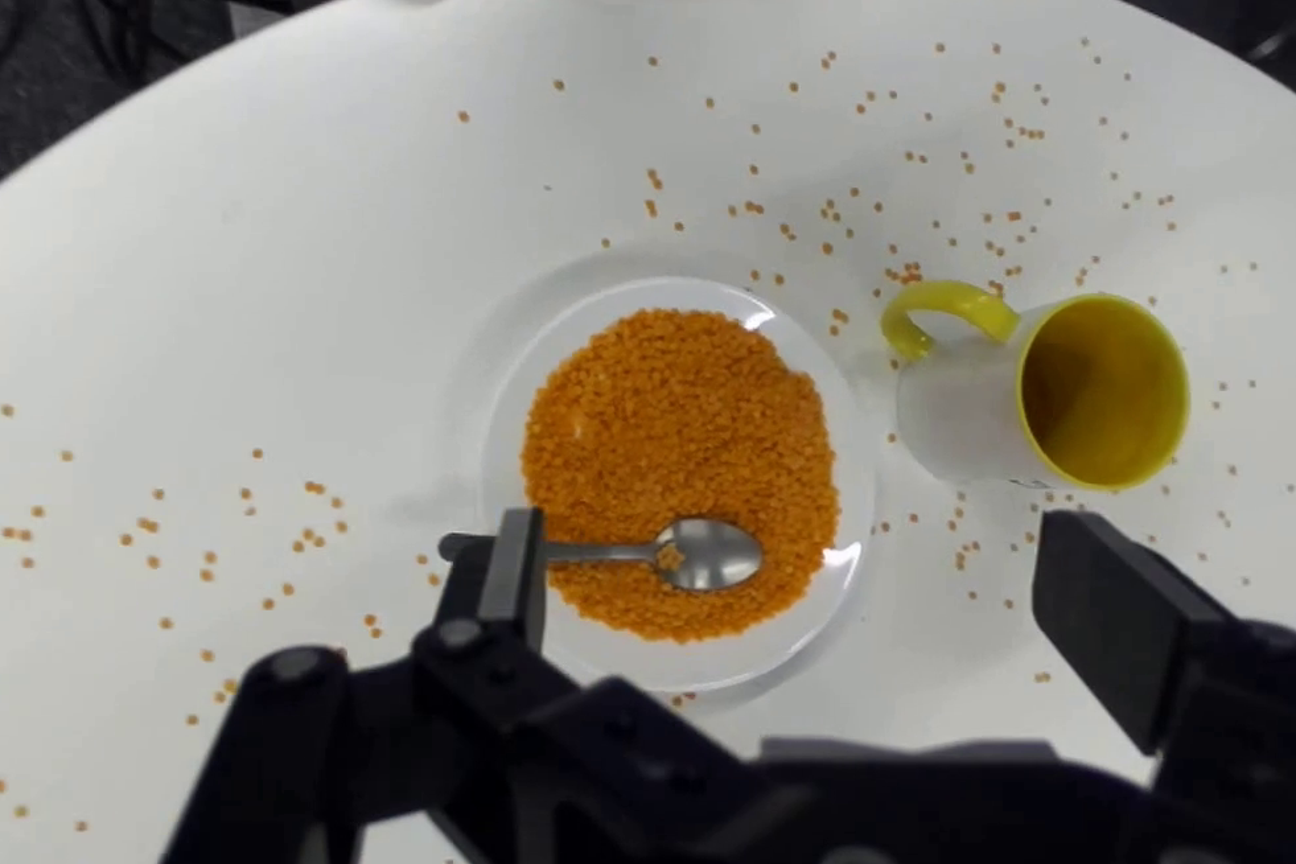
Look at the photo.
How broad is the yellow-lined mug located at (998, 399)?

7.7 cm

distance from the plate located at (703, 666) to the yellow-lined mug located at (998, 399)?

17.3 cm

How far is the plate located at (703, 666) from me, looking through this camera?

41.2 cm

